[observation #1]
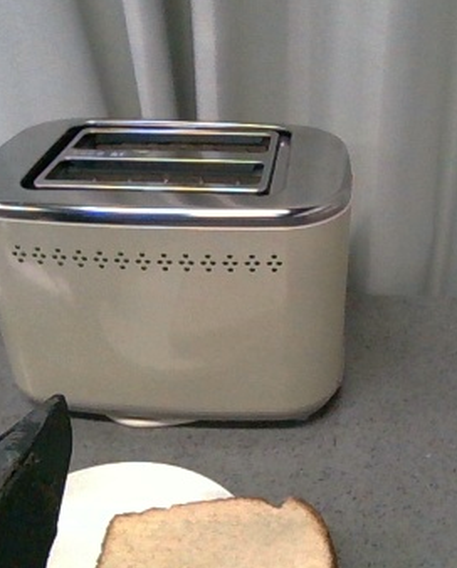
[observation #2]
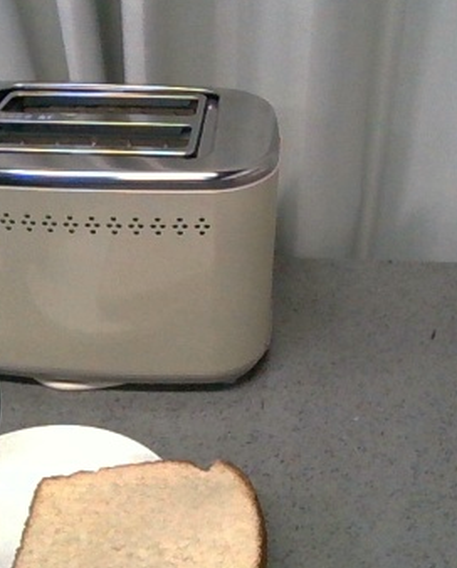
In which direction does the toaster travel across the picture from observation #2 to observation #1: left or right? Right.
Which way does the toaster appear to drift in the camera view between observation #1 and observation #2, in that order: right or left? Left.
